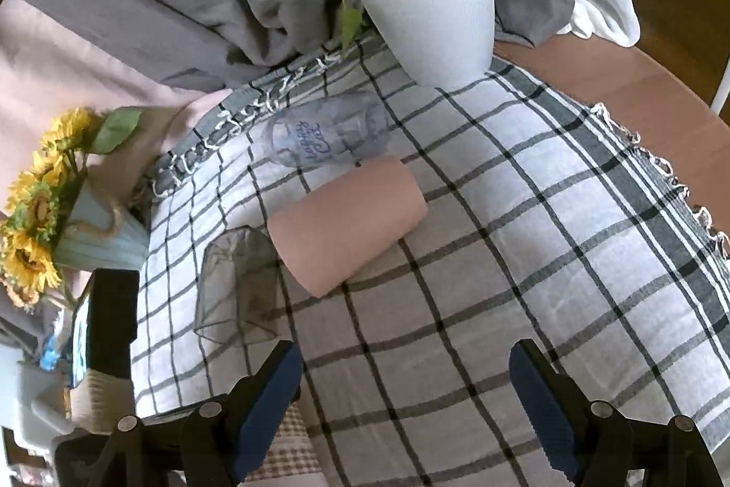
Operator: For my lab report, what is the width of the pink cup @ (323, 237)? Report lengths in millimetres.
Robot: 63 millimetres
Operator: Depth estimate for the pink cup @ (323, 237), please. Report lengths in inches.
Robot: 8.1 inches
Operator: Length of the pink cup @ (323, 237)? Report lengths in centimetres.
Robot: 10.6 centimetres
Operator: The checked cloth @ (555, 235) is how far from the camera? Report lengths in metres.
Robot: 0.215 metres
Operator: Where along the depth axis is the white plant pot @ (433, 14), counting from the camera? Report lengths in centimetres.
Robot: 22.5 centimetres
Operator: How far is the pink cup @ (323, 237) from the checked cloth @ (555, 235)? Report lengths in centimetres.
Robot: 16.5 centimetres
